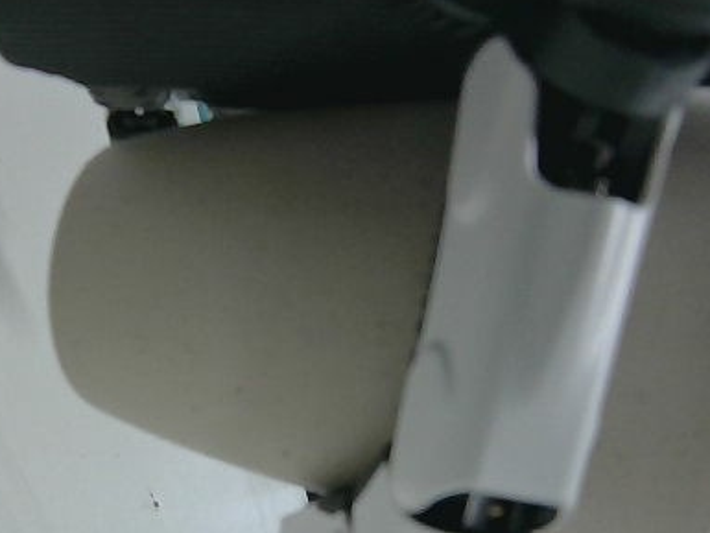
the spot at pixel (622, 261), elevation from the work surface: 0.16m
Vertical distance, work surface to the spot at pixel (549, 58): 0.16m
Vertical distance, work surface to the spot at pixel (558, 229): 0.16m
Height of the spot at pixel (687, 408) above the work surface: 0.17m
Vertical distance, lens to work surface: 0.15m
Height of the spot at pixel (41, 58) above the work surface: 0.11m
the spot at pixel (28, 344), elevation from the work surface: 0.00m
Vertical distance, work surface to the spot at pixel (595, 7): 0.16m
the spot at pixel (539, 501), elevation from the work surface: 0.15m
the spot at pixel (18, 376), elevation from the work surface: 0.00m
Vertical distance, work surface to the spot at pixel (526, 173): 0.16m
